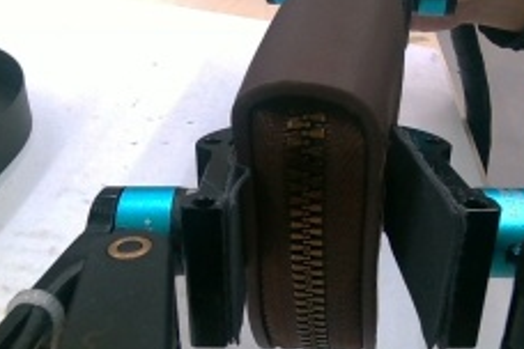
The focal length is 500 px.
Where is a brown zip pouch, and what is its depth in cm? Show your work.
Location: (316, 109)
Edges: (233, 126), (386, 142)
Span in pixels = √((386 − 233)² + (142 − 126)²) = 154 px
Physical span ≈ 2.7 cm
Depth = focal length × physical span ÷ span in pixels = 500 × 2.7 ÷ 154 = 8.8 cm
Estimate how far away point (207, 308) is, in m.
0.08
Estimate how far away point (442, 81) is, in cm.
42.7
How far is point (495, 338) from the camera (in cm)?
22.7
